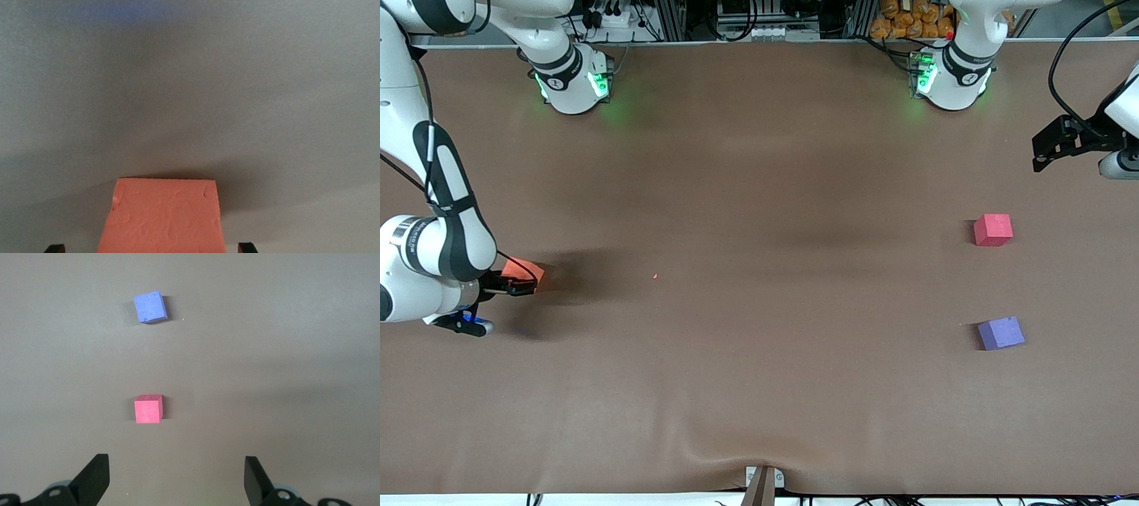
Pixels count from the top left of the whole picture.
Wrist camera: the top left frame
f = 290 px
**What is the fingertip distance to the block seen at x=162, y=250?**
~1.5 inches

